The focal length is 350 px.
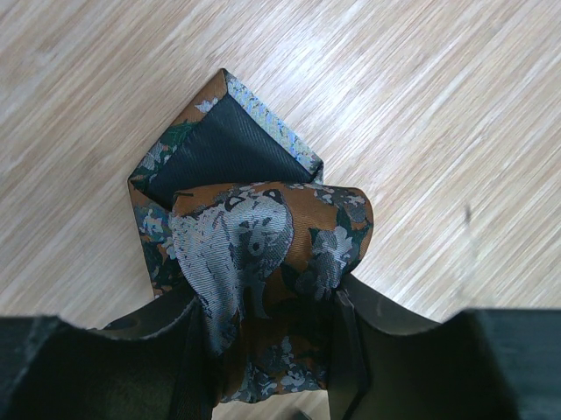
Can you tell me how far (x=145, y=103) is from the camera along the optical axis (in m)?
0.126

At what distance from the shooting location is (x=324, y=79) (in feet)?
0.472

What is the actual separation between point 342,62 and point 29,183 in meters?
0.129

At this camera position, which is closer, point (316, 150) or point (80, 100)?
point (80, 100)

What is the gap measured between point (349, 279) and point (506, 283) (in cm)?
17.0

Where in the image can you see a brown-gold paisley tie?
(263,236)

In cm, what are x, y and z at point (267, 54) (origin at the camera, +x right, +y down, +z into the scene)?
(-0.5, -6.2, 13.4)

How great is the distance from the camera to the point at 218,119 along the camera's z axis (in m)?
0.131

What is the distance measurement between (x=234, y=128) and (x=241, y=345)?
0.079m

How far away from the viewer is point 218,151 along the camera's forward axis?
0.441 ft

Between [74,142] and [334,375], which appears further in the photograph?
[74,142]

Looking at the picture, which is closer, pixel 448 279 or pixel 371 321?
pixel 371 321

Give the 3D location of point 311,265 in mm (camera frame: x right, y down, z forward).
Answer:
(9, 16, 102)

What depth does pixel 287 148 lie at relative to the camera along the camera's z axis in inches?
5.60

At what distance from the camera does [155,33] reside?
0.394 ft

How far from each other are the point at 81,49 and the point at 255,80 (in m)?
0.061

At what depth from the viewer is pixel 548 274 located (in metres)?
0.230

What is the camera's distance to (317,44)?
5.46 inches
